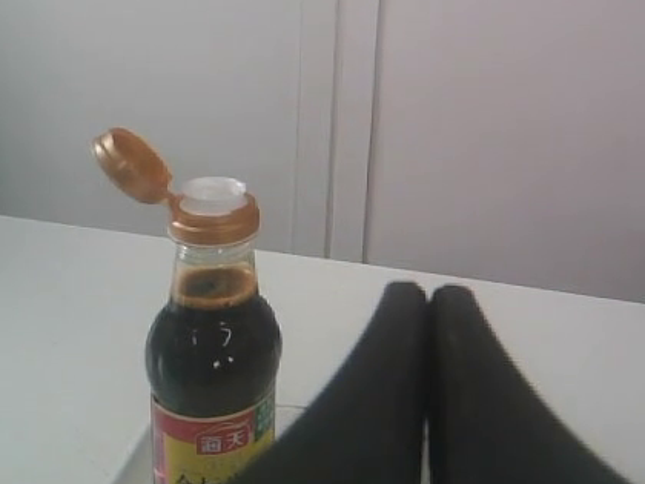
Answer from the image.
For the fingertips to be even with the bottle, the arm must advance 20 cm.
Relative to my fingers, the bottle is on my left.
